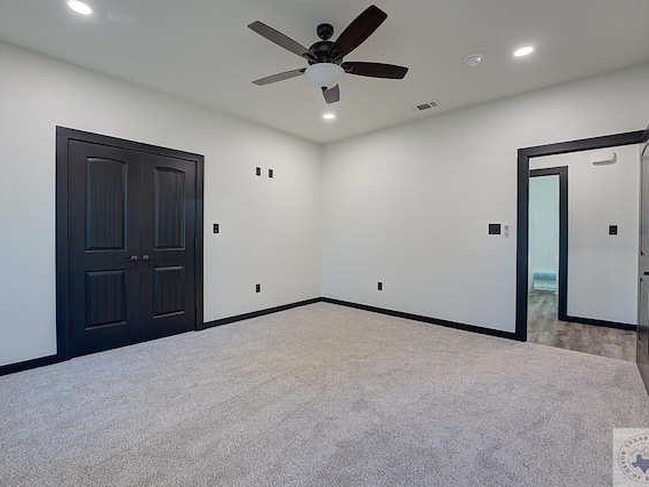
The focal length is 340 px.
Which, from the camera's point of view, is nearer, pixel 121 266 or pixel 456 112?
pixel 121 266

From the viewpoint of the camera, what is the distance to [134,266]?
355 cm

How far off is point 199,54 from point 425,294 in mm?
3790

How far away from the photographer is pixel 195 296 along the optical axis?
409 cm

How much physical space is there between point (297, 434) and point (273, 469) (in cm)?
31

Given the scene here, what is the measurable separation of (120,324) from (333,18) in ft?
11.2

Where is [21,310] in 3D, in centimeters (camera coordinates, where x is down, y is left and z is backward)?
(57, 261, -284)

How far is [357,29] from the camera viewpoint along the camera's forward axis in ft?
6.99

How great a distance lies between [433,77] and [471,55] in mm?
457

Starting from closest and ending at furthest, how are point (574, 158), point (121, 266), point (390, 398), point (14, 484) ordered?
point (14, 484) < point (390, 398) < point (121, 266) < point (574, 158)

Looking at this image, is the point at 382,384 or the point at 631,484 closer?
the point at 631,484

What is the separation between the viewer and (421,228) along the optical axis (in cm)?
469

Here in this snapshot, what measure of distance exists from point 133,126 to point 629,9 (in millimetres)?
4270

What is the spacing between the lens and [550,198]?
693 centimetres

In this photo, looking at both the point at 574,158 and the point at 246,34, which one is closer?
the point at 246,34

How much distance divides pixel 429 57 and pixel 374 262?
2.92 meters

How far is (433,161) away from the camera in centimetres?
456

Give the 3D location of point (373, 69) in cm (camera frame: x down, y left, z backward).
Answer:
(-131, -36, -258)

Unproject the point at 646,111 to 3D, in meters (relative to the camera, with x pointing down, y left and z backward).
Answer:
(-1.20, -2.92, -3.21)

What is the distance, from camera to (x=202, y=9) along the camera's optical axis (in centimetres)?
235

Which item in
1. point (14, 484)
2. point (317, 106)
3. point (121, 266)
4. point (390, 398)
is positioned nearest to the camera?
point (14, 484)

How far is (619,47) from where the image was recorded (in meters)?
2.88

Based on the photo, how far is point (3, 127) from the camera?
2738 millimetres
